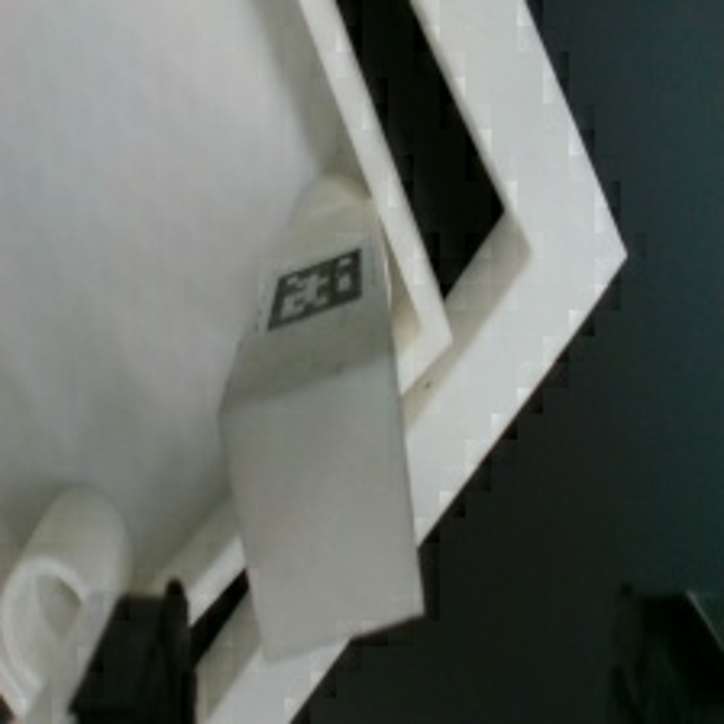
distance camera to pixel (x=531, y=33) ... 13 cm
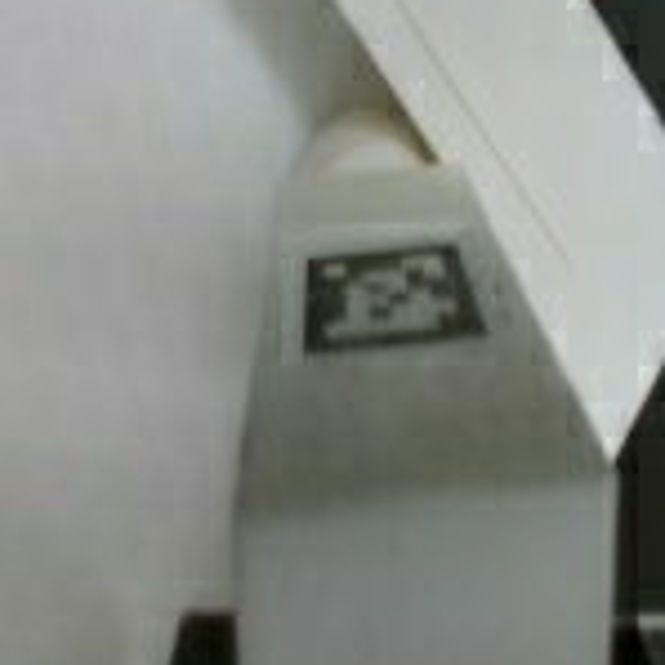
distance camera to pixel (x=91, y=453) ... 15 cm
